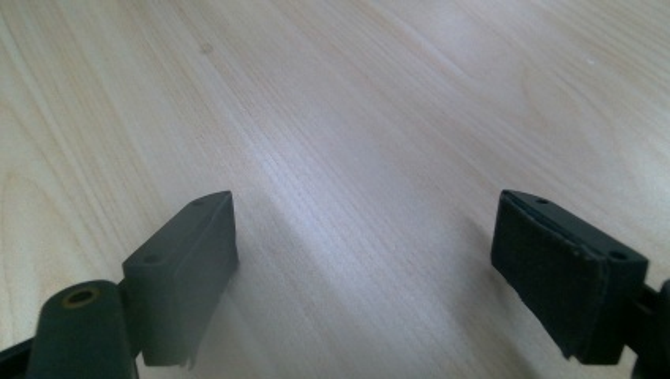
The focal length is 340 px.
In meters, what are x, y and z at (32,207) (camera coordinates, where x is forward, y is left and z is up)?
(0.114, 0.101, -0.006)

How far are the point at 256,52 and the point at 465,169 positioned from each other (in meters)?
0.097

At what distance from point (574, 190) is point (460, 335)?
0.221 ft

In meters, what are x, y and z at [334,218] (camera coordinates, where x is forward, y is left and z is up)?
(0.115, 0.000, -0.010)

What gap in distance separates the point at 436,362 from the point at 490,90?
0.342ft

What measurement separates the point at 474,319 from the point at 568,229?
0.045m

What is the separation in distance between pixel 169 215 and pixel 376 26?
0.383 ft

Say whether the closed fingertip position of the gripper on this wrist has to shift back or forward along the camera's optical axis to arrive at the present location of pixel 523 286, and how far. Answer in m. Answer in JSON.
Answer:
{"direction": "back", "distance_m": 0.032}

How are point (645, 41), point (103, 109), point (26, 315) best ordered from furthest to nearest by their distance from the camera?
point (645, 41) → point (103, 109) → point (26, 315)

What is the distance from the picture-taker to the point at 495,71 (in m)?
0.143

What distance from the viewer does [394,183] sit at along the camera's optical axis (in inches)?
4.74

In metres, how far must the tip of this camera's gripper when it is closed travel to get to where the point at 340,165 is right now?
0.020

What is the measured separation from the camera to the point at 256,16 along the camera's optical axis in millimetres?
154

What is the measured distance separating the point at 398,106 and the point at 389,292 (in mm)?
71

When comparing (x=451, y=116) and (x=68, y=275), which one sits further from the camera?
(x=451, y=116)

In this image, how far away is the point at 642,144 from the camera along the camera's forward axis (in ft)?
0.424

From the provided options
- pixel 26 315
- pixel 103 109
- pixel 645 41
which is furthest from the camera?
pixel 645 41

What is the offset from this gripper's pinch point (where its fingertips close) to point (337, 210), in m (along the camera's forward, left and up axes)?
(0.003, 0.008, -0.001)

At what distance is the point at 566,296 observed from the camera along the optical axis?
0.223 feet

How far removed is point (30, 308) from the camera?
101 millimetres

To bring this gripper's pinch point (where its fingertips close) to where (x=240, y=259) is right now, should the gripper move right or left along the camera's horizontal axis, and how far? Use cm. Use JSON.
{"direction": "left", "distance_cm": 3.8}

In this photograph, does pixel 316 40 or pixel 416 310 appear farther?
pixel 316 40

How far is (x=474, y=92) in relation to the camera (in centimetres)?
13.8

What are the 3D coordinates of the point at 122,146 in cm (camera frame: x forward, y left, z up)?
(12.4, 7.7, 1.6)

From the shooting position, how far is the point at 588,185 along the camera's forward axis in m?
0.122

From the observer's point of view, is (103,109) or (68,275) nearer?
(68,275)

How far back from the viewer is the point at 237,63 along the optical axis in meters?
0.142
